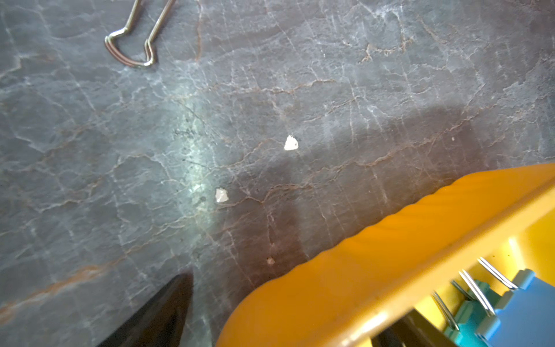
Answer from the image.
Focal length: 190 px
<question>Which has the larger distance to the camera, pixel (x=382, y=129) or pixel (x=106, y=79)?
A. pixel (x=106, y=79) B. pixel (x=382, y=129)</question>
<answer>B.</answer>
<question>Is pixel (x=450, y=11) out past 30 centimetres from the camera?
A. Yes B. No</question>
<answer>B.</answer>
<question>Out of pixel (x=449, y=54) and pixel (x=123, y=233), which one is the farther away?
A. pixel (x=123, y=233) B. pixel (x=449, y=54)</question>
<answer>B.</answer>
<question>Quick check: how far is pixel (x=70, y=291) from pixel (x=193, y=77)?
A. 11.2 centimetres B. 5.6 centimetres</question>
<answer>A.</answer>
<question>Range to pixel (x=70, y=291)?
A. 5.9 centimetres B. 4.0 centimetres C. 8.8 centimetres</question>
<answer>C.</answer>
